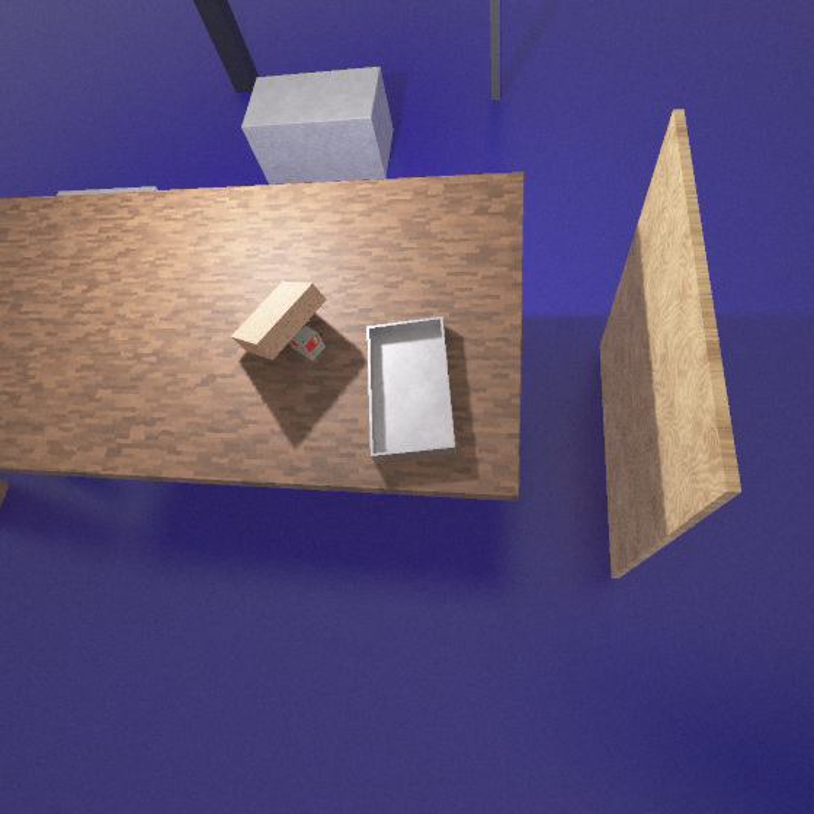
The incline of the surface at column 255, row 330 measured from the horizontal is 32°.
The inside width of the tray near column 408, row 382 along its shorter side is 14.8 cm.
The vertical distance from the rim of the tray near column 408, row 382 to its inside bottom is 2.8 cm.
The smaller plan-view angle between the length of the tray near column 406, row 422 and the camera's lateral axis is 87°.
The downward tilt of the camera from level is 64°.
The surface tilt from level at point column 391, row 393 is 0°.
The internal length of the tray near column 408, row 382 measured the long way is 27.6 cm.
